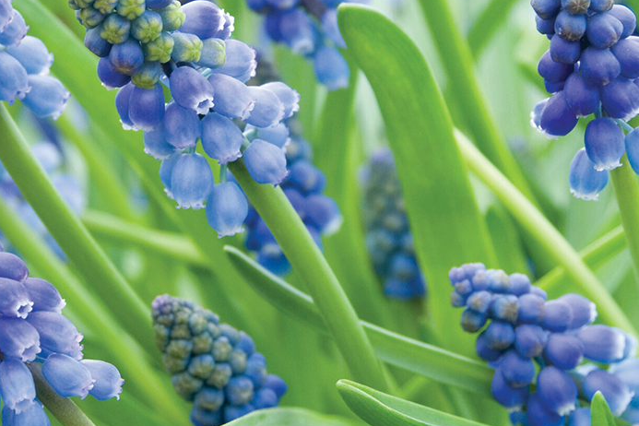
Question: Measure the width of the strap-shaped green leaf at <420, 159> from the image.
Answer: 0.9 cm.

